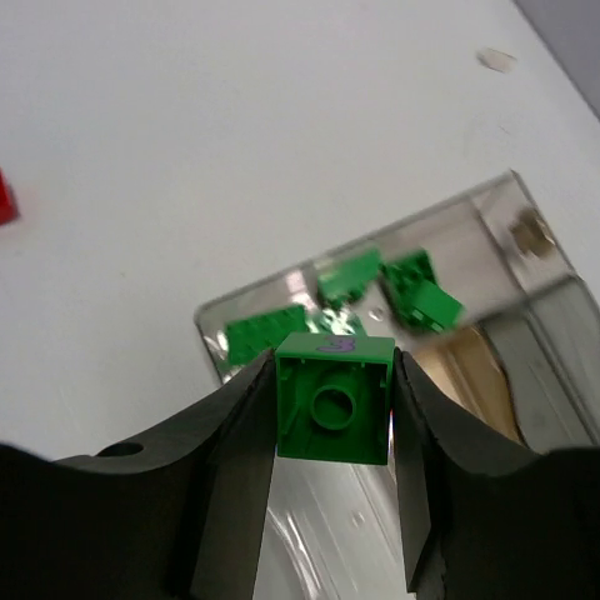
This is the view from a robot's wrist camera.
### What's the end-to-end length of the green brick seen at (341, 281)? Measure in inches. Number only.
1.7

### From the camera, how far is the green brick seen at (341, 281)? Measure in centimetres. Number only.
32.8

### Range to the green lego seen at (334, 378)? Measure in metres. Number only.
0.130

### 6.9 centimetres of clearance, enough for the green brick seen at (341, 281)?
yes

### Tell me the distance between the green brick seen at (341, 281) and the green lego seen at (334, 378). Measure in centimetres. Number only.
20.1

